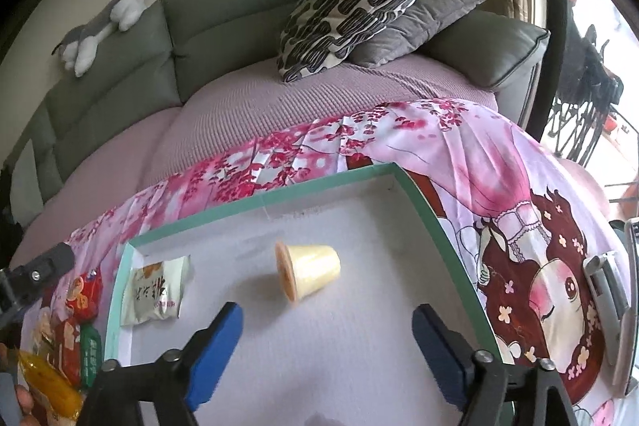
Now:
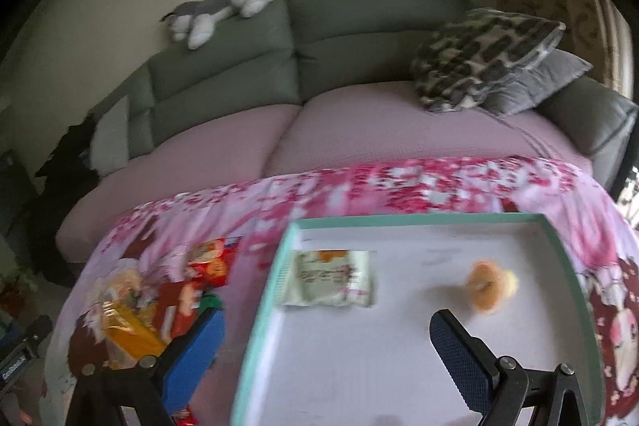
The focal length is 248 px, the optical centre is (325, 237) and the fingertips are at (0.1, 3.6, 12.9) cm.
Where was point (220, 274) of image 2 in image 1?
[84, 306]
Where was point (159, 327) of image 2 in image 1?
[57, 364]
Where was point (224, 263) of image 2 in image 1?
[85, 296]
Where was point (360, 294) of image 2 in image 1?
[168, 306]
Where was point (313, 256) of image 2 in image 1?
[140, 273]
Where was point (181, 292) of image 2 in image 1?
[64, 330]
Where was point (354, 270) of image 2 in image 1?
[164, 281]
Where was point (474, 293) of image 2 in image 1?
[283, 281]
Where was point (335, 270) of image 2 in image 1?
[153, 284]
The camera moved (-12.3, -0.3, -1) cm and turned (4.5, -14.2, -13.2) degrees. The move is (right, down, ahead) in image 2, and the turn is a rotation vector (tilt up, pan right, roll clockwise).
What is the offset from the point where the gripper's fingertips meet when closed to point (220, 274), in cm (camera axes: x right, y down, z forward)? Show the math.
Same point in image 1: (84, 306)
Lens distortion: too large to triangulate
Estimated depth: about 22.9 cm
Right of the camera: about -10.4 cm
Down from the camera: about 3.7 cm
From the fingertips = (right, down, depth) - fingertips = (-10.4, 3.7, 22.9) - (0.1, 3.6, 12.9) = (-10.5, 0.1, 10.0) cm
Between the fingers? no
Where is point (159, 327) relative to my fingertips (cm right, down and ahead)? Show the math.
Same point in image 1: (57, 364)
Lens distortion: too large to triangulate
Estimated depth: about 18.4 cm
Right of the camera: about -15.7 cm
Down from the camera: about 8.5 cm
From the fingertips = (right, down, depth) - fingertips = (-15.7, 8.5, 18.4) - (0.1, 3.6, 12.9) = (-15.8, 4.9, 5.5) cm
Between the fingers? no
